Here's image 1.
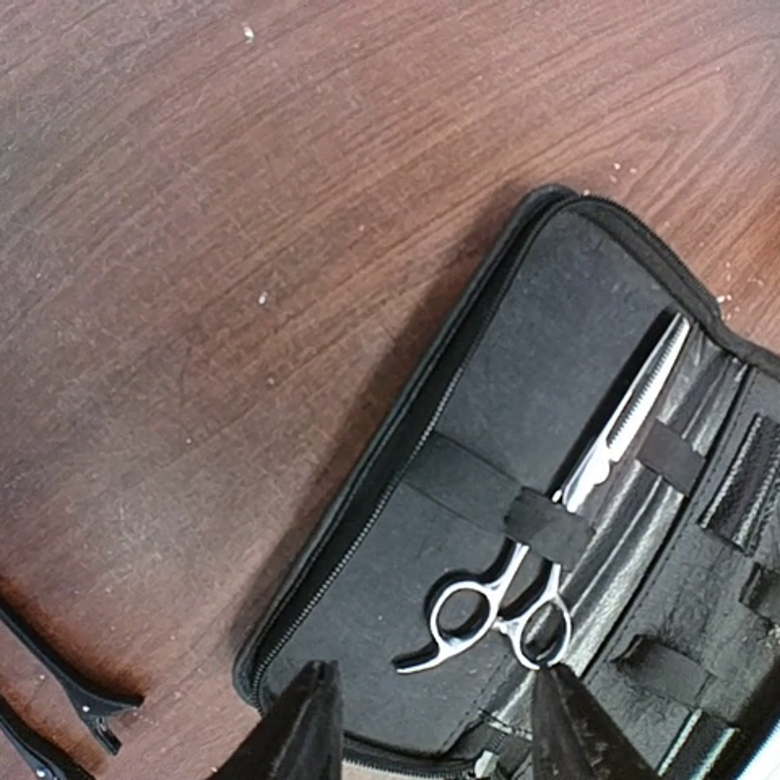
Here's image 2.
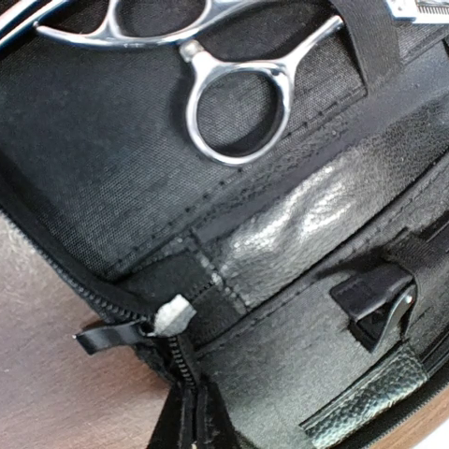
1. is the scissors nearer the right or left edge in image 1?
right
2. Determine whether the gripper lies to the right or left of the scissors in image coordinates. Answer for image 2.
right
